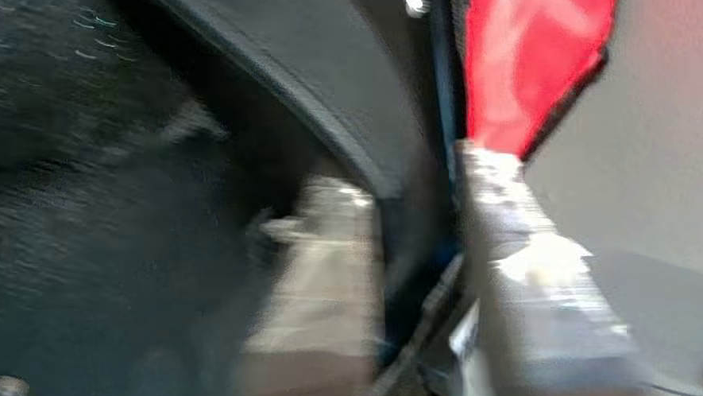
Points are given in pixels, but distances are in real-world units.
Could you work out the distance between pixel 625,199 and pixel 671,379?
About 27.8 cm apart.
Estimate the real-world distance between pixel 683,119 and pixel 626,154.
They're about 6.0 cm apart.
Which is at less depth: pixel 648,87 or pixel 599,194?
Pixel 648,87, it seems.
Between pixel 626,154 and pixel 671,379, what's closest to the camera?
That would be pixel 626,154.
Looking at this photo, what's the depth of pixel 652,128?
The camera is 39.3 cm from pixel 652,128.
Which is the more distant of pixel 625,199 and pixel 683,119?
Pixel 625,199 is further.
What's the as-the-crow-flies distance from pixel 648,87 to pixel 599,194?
That's roughly 12.8 cm.
